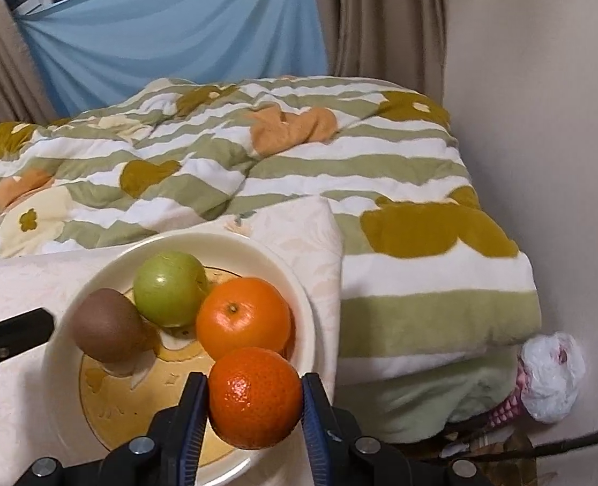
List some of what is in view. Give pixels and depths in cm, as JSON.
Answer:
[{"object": "held mandarin", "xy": [255, 396], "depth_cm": 9.5}, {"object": "kiwi", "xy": [109, 329], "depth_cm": 18.9}, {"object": "plate", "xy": [303, 307], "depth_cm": 19.7}]

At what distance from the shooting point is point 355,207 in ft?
1.657

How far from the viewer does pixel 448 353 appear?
0.360 metres

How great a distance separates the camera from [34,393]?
0.192 metres

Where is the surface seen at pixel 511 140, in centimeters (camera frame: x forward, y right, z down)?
(65.9, 52.6, -27.3)

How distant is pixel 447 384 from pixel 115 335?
43.4cm

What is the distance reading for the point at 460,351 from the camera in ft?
1.169

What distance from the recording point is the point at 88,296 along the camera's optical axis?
0.678 feet

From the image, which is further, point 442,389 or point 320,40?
point 320,40

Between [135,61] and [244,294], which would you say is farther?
[135,61]

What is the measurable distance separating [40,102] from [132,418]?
1640 millimetres

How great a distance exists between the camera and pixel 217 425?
0.095m

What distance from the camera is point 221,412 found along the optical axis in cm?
9.4

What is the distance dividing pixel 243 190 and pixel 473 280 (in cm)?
47.1

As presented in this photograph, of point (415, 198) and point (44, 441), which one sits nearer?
point (44, 441)

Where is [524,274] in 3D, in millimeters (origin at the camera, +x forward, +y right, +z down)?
(348, 289, 24)

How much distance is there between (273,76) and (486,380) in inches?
53.39

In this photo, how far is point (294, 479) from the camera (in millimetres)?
147
